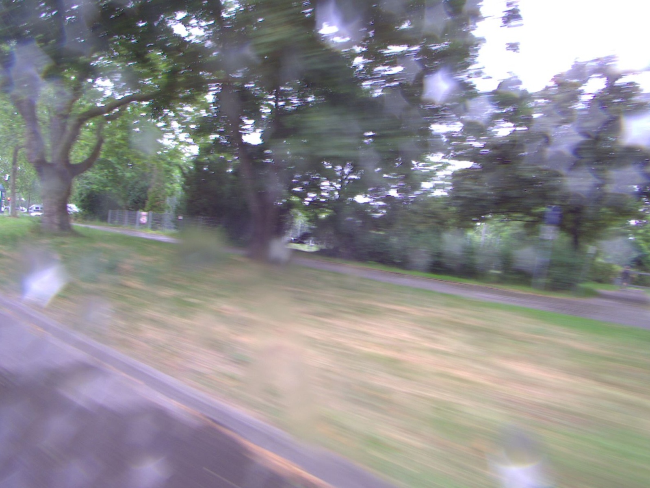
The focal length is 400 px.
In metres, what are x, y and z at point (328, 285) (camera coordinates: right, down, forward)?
(0.08, 0.84, 8.40)

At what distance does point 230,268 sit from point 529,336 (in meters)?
6.78

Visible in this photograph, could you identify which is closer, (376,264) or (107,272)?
(107,272)

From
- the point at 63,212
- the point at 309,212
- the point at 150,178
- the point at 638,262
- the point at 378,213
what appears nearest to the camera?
the point at 63,212

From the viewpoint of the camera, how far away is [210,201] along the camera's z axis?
23.9 meters

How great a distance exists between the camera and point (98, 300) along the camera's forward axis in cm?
677

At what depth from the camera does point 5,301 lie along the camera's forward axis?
21.9ft

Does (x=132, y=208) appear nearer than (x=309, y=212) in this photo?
No

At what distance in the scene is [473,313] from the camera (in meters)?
6.72

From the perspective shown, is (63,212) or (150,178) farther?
(150,178)

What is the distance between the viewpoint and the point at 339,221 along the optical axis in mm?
19691

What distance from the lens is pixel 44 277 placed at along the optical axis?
790 centimetres

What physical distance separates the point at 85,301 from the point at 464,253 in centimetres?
1251

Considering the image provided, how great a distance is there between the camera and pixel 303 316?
20.8 feet

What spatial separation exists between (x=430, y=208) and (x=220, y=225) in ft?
42.9

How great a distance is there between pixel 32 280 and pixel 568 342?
9648mm

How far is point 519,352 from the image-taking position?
4923mm

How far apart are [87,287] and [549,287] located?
13465 mm

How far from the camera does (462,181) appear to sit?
1639 cm

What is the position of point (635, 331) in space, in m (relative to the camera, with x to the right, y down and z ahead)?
(5.38, 1.46, 6.88)

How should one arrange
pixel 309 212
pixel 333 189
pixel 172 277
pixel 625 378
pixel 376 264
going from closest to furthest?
1. pixel 625 378
2. pixel 172 277
3. pixel 376 264
4. pixel 333 189
5. pixel 309 212

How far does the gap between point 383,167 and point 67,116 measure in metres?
14.2

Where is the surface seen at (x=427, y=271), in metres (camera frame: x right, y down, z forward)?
(4.12, 1.05, 16.06)
